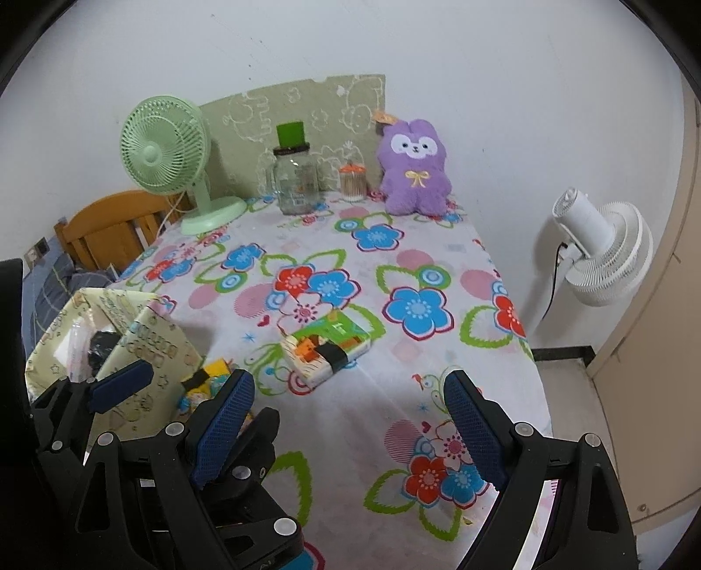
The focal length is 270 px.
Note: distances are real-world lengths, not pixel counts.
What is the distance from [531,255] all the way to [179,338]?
842 mm

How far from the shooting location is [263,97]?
468mm

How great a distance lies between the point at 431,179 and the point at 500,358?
0.352 meters

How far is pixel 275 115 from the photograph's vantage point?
49.8cm

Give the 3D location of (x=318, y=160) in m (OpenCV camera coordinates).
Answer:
(-0.071, -0.328, 0.571)

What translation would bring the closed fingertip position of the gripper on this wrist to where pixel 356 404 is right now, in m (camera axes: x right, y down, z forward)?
(0.006, 0.052, 0.091)

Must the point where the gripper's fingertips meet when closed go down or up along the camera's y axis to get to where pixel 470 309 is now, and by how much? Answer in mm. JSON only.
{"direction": "up", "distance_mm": 26}

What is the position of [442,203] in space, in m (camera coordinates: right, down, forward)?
(0.178, -0.182, 0.464)

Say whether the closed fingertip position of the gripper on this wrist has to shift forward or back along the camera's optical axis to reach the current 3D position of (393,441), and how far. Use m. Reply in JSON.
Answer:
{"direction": "forward", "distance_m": 0.062}

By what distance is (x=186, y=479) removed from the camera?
0.048 meters

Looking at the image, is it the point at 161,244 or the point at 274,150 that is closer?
the point at 274,150

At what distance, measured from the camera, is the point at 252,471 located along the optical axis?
0.265 ft

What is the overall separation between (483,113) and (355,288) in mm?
509

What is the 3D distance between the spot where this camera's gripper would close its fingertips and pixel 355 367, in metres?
0.122

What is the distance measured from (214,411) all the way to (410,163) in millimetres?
493

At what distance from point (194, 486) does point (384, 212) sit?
510 mm

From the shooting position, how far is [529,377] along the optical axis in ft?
0.709

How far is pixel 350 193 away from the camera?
54.3 cm

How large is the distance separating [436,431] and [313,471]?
103 millimetres

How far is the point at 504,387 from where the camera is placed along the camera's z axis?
0.214 m

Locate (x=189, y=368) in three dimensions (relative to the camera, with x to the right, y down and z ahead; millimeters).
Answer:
(-163, 69, 236)

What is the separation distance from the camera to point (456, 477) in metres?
0.162

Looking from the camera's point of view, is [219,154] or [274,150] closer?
[274,150]

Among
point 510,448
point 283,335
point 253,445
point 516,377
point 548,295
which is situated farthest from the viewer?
point 548,295

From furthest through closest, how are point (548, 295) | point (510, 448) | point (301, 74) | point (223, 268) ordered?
point (548, 295) → point (301, 74) → point (223, 268) → point (510, 448)

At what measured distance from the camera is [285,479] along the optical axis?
171mm
